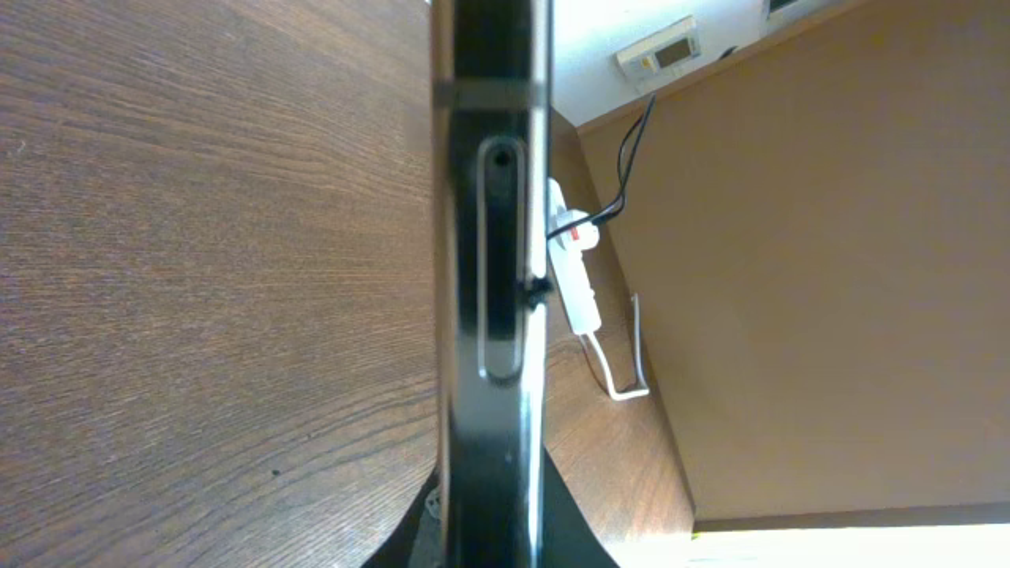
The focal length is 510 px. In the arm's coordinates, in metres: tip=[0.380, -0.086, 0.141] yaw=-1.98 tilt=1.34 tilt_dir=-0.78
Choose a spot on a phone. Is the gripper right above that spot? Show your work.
Phone: pixel (490, 32)
Going straight down, the gripper lands at: (86, 556)
Offset right in the image ≈ -0.060 m (as if seen from straight overhead; perspective puts the point's pixel right of the landing spot)
Offset up in the image ≈ 0.019 m
Image right, in the arm's axes = (cos(yaw), sin(yaw)) = (cos(-1.98), sin(-1.98)) = (-0.398, -0.917)
Image up, in the arm's axes = (-sin(yaw), cos(yaw)) = (0.917, -0.398)
Move = offset right × image right + offset up × image up = -0.060 × (-0.398, -0.917) + 0.019 × (0.917, -0.398) = (0.041, 0.047) m
Goal = tip + move = (0.380, -0.086) + (0.041, 0.047) = (0.421, -0.039) m
Distance to move = √(0.041² + 0.047²) = 0.062 m
Lined up (within 0.02 m)? 0.062 ≥ 0.02, so no
